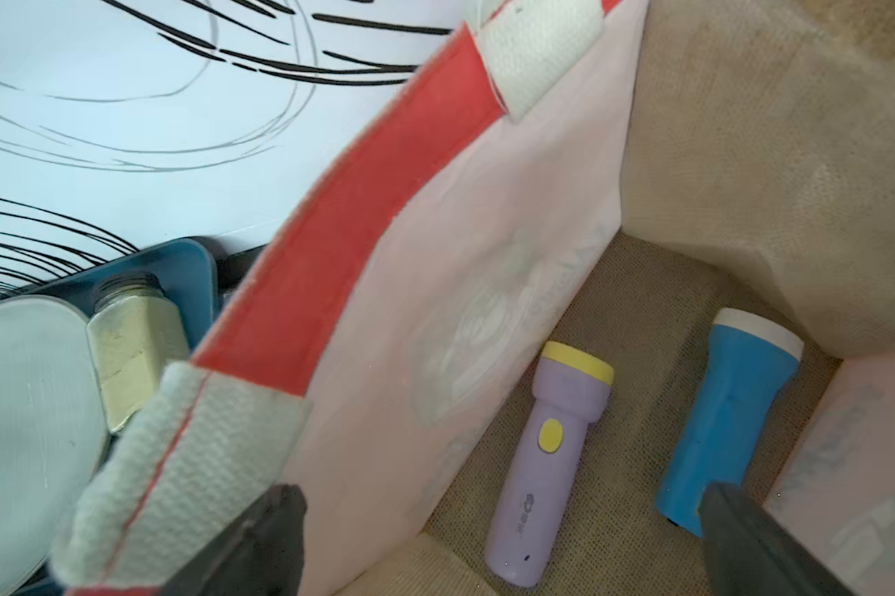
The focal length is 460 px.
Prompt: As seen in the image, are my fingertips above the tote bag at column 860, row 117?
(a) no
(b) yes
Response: a

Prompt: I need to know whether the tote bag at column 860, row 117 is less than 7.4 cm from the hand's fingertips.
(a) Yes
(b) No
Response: b

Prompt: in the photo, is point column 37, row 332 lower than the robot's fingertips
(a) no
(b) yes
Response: a

